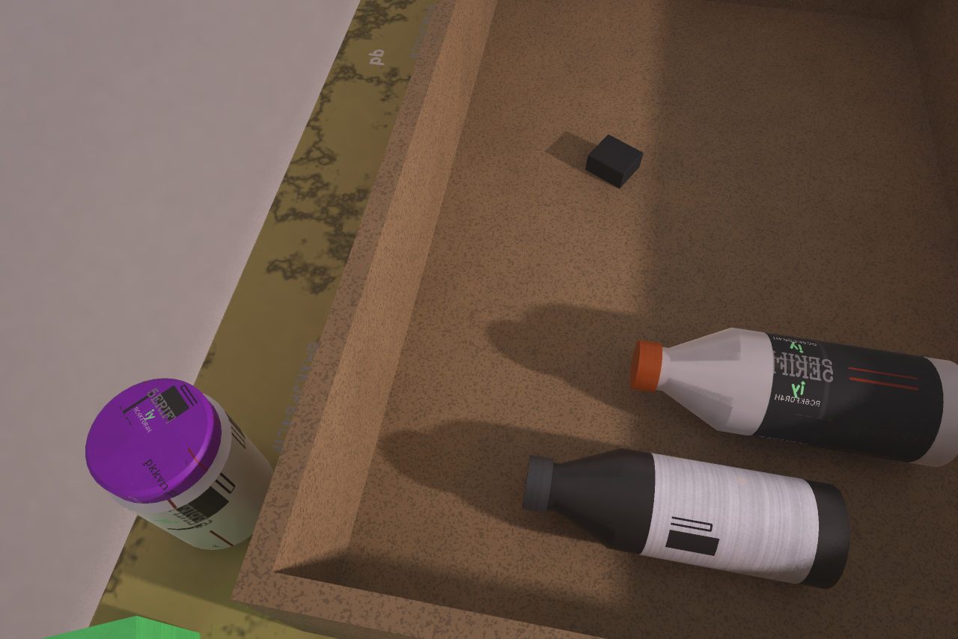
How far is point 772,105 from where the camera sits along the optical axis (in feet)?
1.83

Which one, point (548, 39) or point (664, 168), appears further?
point (548, 39)

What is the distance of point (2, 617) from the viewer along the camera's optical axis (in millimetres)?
977

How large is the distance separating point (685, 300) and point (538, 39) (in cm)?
29.1

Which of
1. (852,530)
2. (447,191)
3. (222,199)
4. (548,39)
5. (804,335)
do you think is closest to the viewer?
(852,530)

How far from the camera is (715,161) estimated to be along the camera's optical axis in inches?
20.73

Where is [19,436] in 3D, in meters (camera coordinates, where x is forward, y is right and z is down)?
(1.118, -0.768, 0.196)

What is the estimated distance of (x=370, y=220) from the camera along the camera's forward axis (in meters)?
0.35

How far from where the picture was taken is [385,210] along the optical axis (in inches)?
13.91

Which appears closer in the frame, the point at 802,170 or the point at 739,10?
the point at 802,170

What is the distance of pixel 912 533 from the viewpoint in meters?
0.38

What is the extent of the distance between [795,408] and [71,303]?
1290 mm

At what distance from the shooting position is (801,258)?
0.48 metres

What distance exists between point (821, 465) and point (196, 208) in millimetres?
1279

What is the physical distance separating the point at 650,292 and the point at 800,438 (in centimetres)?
13.8

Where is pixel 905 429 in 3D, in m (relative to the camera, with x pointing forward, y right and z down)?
(0.360, 0.230, 0.059)

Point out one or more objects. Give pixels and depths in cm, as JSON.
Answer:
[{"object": "jar", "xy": [179, 463], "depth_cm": 29.7}, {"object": "block", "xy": [614, 161], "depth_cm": 50.5}]

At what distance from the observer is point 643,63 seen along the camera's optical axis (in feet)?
1.92
